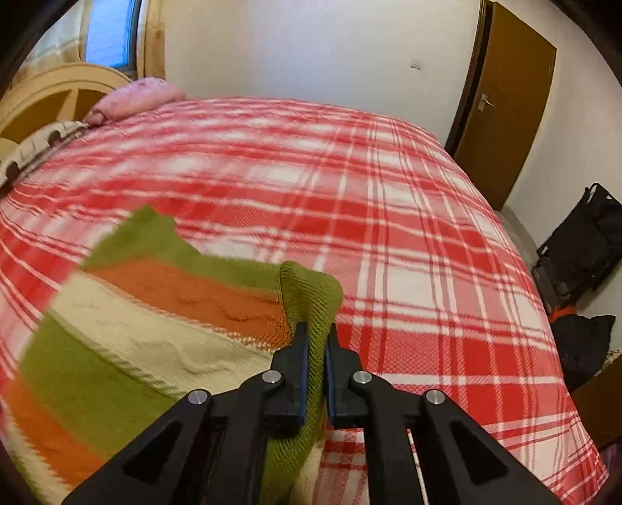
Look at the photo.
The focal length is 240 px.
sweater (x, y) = 147,342
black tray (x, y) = not in frame
